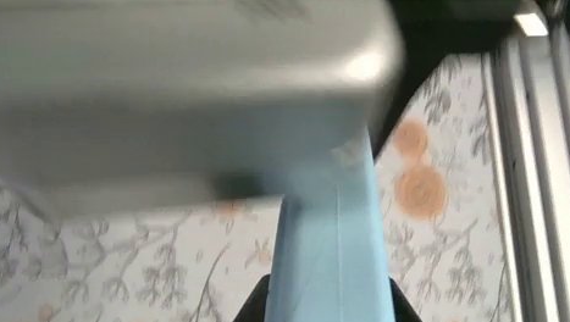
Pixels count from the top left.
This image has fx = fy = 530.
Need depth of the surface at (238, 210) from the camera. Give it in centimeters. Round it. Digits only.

36

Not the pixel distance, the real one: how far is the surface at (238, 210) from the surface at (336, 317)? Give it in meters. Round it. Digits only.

0.30

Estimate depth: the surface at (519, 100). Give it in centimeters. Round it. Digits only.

41

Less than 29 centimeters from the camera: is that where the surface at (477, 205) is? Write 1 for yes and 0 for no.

0

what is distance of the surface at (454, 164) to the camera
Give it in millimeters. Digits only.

391

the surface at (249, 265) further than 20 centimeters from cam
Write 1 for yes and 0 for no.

1

